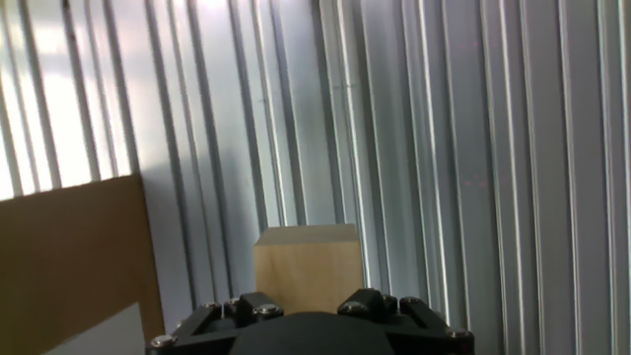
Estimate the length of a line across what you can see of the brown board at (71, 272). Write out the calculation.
Real size ~ 12.2 cm
Edges: (59, 189), (81, 331)
Size in pixels = sqrt((81 - 59)**2 + (331 - 189)**2) = 144 px
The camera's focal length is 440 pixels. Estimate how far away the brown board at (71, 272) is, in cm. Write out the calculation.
Depth = focal length * real size / size in pixels = 440 * 12.2 / 144 = 37.3 cm
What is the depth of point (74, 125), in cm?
44.4
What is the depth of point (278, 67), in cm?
44.3
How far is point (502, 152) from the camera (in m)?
0.458
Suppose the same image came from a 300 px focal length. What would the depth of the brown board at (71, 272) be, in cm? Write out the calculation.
Depth = focal length * real size / size in pixels = 300 * 12.2 / 144 = 25.4 cm
